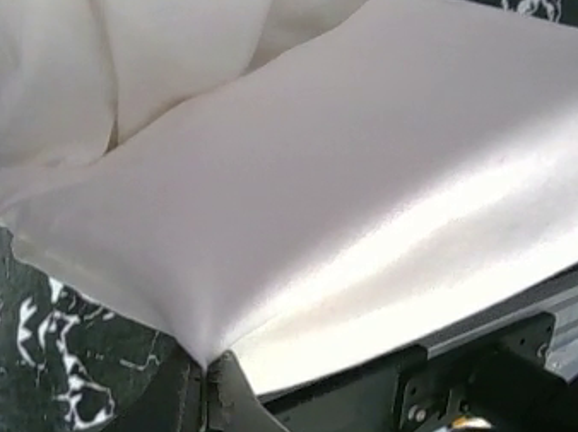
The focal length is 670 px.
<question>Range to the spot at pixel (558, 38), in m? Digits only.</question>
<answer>0.271</answer>
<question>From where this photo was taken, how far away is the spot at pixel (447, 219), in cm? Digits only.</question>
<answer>20.4</answer>
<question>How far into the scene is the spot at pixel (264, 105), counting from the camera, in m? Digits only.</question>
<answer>0.267</answer>
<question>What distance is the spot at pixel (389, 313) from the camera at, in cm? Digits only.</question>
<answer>20.4</answer>
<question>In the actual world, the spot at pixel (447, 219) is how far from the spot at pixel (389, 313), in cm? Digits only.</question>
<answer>3.3</answer>
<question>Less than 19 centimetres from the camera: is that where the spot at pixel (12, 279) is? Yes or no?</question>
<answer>No.</answer>
